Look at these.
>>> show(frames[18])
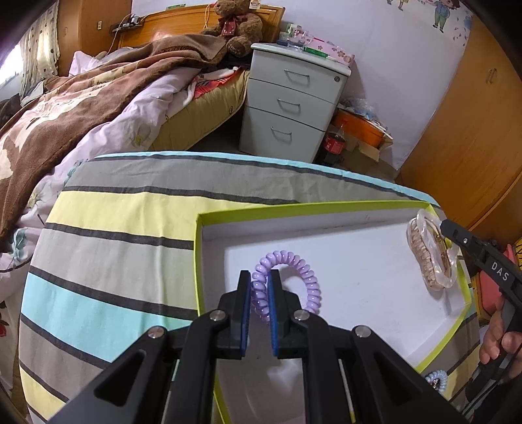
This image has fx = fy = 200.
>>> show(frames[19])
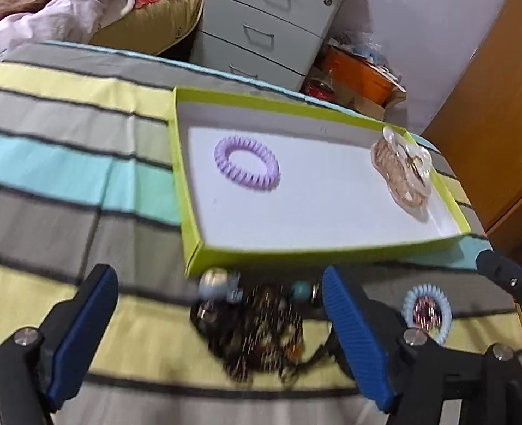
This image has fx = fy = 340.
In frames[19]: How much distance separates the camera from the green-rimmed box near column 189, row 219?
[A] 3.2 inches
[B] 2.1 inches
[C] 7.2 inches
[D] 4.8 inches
[C]
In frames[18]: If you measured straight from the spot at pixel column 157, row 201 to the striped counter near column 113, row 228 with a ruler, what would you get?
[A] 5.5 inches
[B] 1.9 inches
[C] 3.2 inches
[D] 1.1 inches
[B]
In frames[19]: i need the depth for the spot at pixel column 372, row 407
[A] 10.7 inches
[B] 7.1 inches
[B]
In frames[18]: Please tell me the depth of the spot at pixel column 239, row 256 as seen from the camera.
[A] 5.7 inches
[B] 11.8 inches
[A]
